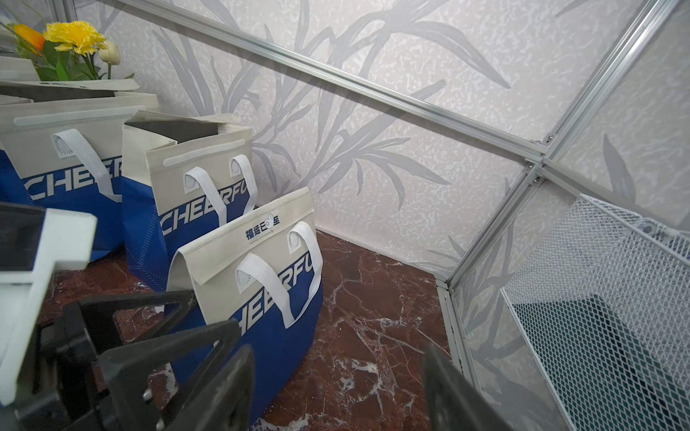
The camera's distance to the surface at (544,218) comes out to 52.9 cm.
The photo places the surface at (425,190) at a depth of 66.7 cm.
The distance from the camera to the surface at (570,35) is 47.2 cm.
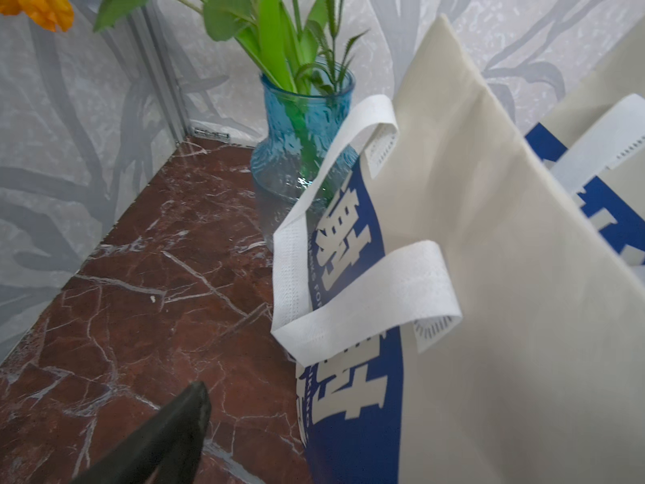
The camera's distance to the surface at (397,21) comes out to 36.6 cm.
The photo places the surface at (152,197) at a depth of 41.0 cm.
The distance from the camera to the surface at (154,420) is 7.8 cm.
